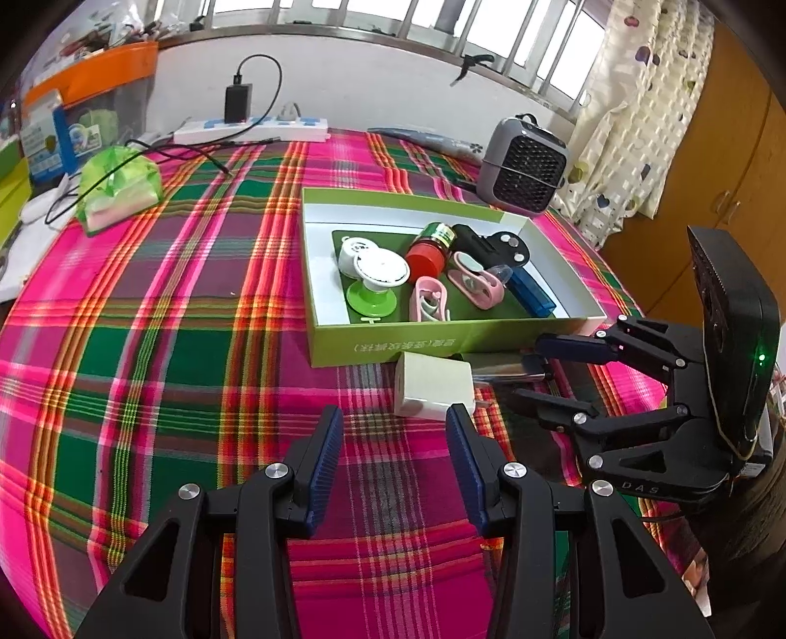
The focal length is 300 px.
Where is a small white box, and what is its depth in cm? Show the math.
Pixel: (430, 385)
Edges: (395, 383), (473, 392)
Size in the image = sqrt((473 - 395)^2 + (392 - 383)^2) = 79 px
Actual size: about 4.2 cm
Depth = focal length * actual size / size in the image = 300 * 4.2 / 79 = 15.9 cm
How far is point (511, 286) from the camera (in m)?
0.25
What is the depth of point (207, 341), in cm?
15.2
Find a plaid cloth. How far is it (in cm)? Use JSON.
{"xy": [154, 351], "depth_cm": 13.8}
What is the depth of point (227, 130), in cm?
33.0
